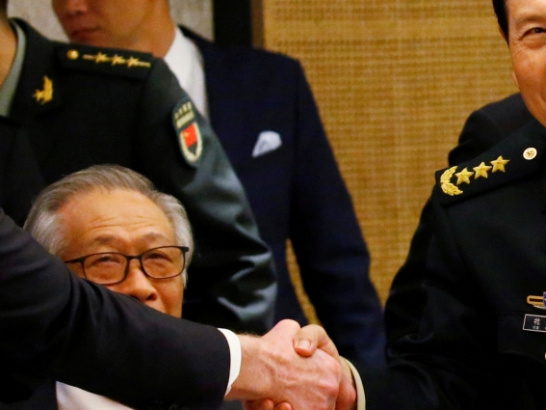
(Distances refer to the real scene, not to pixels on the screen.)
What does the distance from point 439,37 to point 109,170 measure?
265cm

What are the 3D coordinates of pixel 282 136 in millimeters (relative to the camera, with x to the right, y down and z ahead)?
(24, -167, 6420)

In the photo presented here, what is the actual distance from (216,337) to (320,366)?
16.0 inches

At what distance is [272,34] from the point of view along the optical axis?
728 cm

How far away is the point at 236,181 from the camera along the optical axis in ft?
18.5

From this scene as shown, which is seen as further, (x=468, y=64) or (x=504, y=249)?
(x=468, y=64)

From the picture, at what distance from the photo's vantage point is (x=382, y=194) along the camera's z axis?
7623mm

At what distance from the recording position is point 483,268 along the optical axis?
414cm

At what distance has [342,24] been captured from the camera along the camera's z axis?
745 cm

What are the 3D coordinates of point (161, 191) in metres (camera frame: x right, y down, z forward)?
(-0.23, -0.03, 5.45)

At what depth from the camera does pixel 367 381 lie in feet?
14.3

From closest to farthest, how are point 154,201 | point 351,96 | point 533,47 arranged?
point 533,47 < point 154,201 < point 351,96

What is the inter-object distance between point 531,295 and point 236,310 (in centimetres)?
144

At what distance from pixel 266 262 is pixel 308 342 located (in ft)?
3.28

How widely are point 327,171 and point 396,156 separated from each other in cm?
119

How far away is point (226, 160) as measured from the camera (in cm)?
566

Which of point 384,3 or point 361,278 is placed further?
point 384,3

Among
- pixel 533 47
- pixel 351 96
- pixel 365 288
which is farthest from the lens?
pixel 351 96

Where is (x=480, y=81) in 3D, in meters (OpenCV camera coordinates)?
(0.61, -0.36, 7.74)

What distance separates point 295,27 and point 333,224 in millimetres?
1113

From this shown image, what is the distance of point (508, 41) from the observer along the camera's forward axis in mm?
4166

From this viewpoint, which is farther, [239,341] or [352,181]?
[352,181]

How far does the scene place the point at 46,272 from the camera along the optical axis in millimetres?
3686
